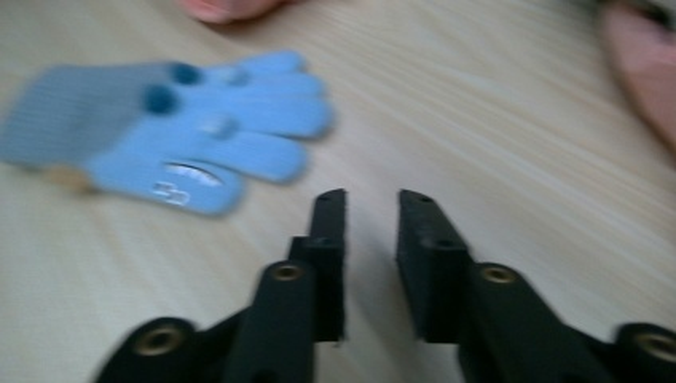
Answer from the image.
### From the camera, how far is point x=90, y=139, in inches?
5.8 in

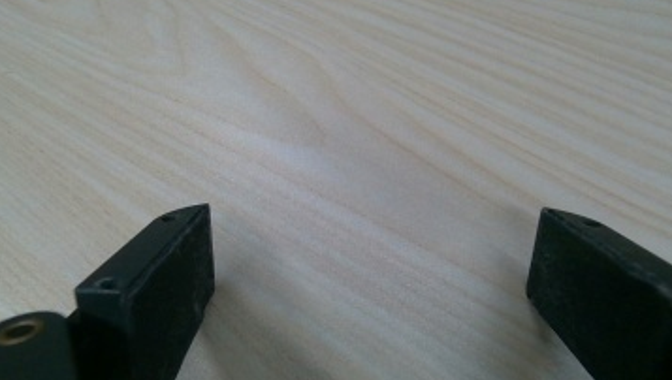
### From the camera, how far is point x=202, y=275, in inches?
3.2 in

